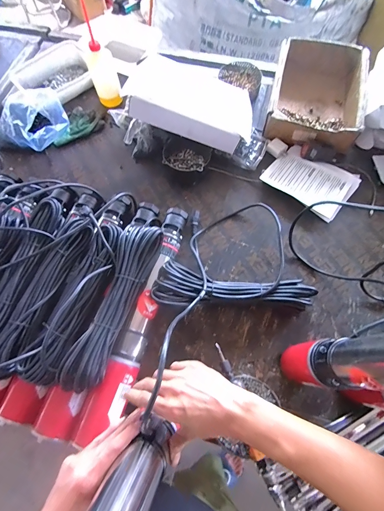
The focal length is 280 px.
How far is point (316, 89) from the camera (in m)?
0.78
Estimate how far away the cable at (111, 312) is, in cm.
57.0
